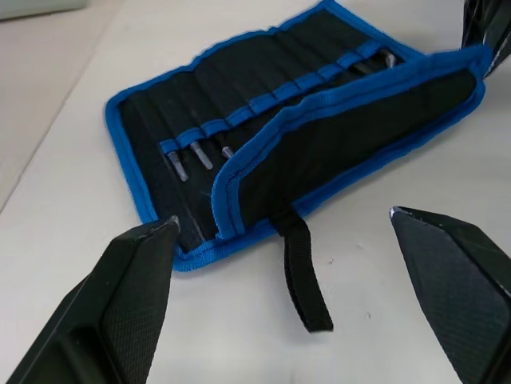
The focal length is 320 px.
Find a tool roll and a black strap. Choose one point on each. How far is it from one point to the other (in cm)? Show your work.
Tool roll: pixel (319, 147), depth ≈ 15.4 cm
Black strap: pixel (303, 273), depth ≈ 14.4 cm
Offset in the image plane ≈ 6.0 cm
Depth offset = 15.4 − 14.4 = 1.0 cm
Distance = √(offset in the image plane² + depth offset²) = √(6.0² + 1.0²) = 6.1 cm
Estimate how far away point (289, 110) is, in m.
0.139
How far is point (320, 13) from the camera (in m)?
0.257
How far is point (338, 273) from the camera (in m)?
0.149
